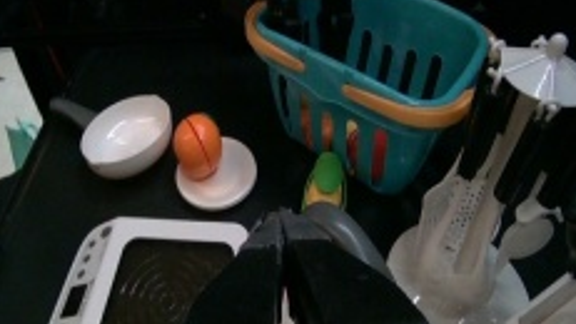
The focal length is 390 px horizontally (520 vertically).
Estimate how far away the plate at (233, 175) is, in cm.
49.9
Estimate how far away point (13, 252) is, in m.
0.493
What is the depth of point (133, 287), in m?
0.418
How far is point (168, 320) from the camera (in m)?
0.393
